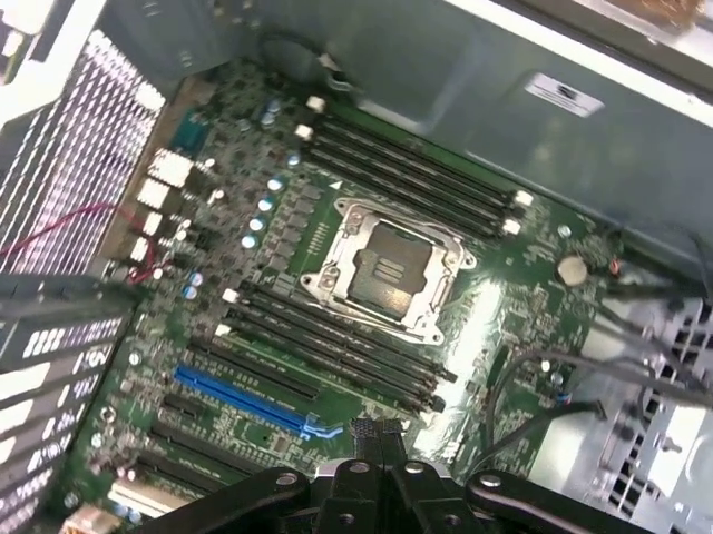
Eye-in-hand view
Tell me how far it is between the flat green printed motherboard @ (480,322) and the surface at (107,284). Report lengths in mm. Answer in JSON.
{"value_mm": 243}
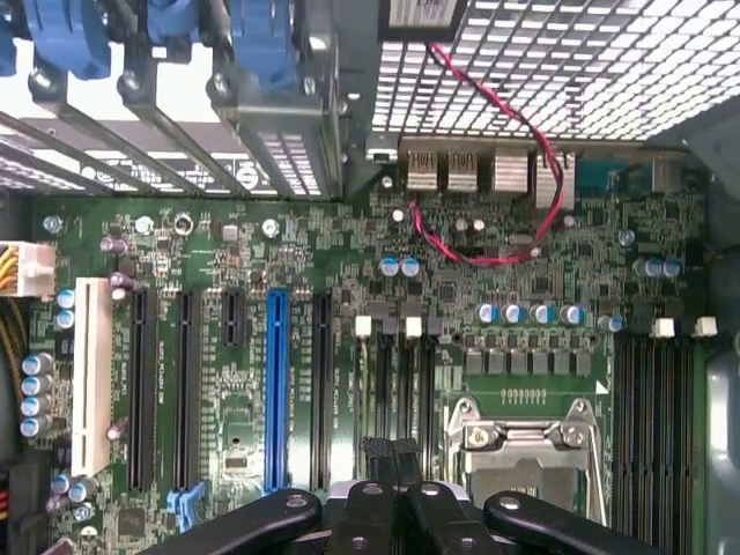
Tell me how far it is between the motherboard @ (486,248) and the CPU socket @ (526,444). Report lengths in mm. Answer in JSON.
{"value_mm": 93}
